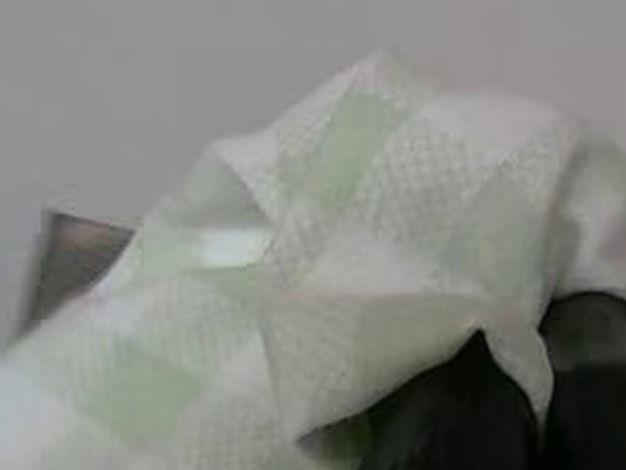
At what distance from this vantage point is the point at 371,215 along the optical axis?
0.09 m

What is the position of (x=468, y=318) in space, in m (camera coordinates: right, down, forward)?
(0.013, 0.007, 0.073)

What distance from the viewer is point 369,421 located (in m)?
0.07

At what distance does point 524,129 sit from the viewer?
8.7 centimetres

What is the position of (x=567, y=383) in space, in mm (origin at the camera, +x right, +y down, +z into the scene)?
(21, 12, 69)

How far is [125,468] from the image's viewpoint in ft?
0.32

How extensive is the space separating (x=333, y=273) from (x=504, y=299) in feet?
0.06

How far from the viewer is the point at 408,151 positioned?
89 millimetres

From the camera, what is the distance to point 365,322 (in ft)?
0.25

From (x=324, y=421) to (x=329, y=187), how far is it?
28mm

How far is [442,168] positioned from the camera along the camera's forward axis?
0.09 m

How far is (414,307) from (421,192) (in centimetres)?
1.6

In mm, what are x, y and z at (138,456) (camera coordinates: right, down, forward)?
(-19, 24, 98)

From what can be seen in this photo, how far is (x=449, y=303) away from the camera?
76 millimetres

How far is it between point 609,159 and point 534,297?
0.02m

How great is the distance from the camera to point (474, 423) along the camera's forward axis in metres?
0.06
